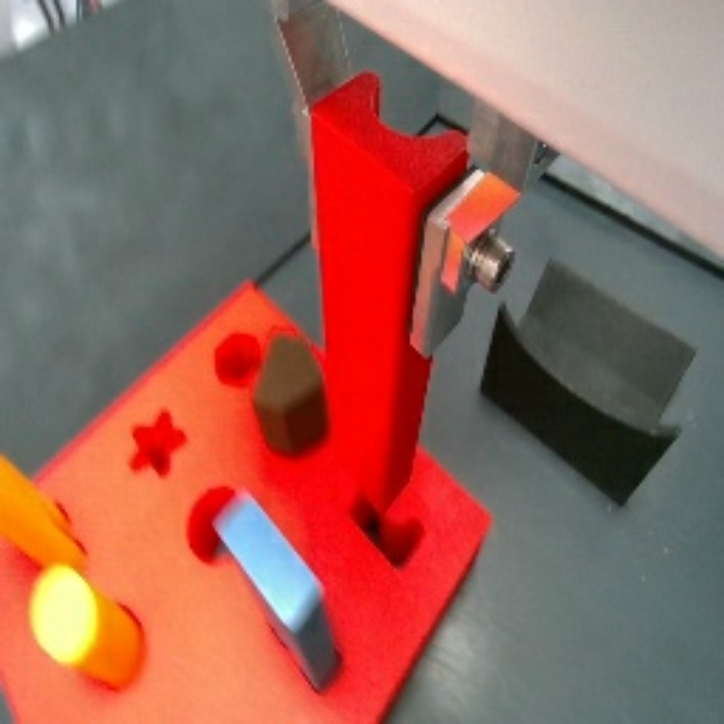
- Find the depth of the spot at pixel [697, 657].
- Its depth is about 10.5 inches.
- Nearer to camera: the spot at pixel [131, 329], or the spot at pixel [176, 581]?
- The spot at pixel [176, 581] is in front.
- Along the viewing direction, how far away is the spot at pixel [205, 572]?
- Estimated at 10.0 inches.
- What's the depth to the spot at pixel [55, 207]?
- The depth is 13.3 inches.
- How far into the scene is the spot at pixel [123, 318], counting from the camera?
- Maybe 14.2 inches.
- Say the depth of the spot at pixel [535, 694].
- That's 10.3 inches.
